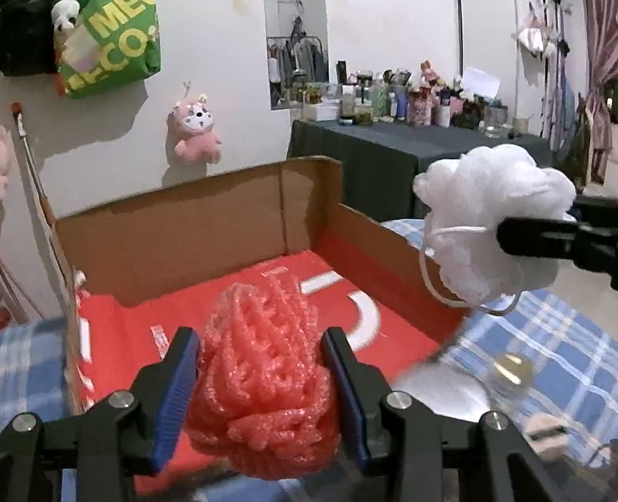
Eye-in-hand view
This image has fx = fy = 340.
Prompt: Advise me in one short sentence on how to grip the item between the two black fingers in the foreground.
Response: Hold it with light, even pressure, since it looks soft and squashes easily.

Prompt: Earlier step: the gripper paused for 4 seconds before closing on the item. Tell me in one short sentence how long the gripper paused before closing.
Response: The gripper paused for 4 seconds.

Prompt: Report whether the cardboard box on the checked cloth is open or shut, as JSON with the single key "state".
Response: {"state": "open"}

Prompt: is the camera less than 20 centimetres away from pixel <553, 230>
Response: yes

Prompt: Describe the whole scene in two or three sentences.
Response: A gripper holds a soft red mesh-like item in front of an open cardboard box with a red interior, which rests on a blue and white checked cloth. Another black gripper on the right holds a fluffy white bundle with a loop. Behind them, a dark-covered table is crowded with bottles and small items, and a pink plush toy hangs on the pale wall.

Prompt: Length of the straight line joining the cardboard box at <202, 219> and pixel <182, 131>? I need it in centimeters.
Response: approximately 83.0 centimetres

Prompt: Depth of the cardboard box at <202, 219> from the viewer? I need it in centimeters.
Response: approximately 39.2 centimetres

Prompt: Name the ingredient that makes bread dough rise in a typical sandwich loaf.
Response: Yeast

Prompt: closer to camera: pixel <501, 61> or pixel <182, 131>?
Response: pixel <182, 131>

